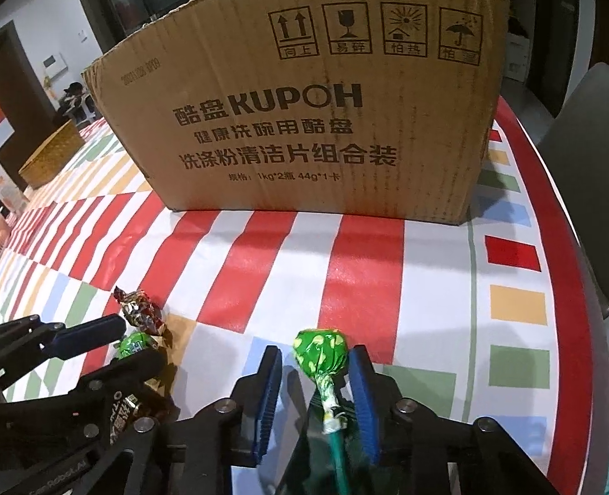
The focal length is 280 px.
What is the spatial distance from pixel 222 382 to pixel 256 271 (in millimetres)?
70

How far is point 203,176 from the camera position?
0.590 ft

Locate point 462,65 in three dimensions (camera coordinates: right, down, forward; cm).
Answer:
(6.0, -7.5, 8.0)

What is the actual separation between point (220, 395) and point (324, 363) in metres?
0.063

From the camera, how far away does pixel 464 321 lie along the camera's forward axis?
12.5cm

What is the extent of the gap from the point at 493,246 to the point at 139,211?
0.306 m

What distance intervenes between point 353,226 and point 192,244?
117 mm

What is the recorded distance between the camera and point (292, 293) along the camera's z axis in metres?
0.156

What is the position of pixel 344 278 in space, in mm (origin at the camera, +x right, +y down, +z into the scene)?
(23, 17, 156)

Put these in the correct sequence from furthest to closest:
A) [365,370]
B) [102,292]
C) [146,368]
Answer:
[102,292] → [146,368] → [365,370]

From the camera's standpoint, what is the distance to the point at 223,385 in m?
0.131

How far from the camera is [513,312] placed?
12.0 cm

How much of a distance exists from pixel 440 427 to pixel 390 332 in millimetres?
70

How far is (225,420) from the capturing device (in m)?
0.068

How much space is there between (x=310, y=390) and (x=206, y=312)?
79 millimetres

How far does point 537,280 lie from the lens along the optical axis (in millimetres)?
126

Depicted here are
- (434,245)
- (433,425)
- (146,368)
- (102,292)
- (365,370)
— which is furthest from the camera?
(102,292)

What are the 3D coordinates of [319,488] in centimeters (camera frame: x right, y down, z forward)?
(0.5, 10.0, 8.5)

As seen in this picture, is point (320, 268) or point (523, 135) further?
point (523, 135)

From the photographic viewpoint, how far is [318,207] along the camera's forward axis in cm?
18.3

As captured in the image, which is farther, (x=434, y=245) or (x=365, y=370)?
(x=434, y=245)

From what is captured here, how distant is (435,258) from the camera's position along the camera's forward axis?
0.151 meters

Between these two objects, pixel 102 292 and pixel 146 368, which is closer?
pixel 146 368
